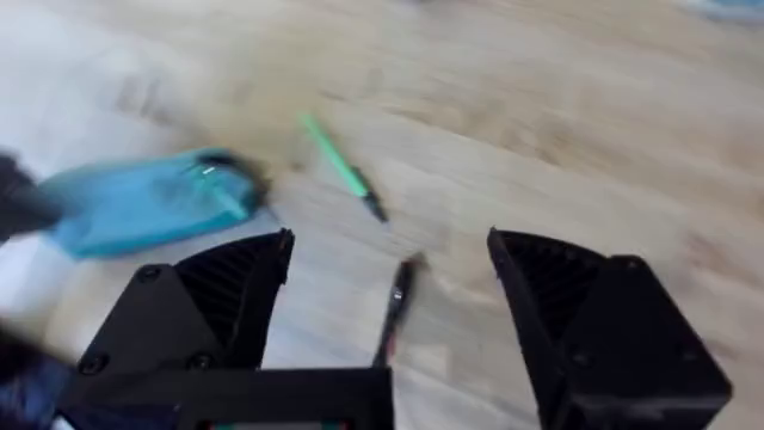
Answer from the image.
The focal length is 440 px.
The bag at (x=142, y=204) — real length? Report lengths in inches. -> 7.2in
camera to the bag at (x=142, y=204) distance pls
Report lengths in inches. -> 15.7in
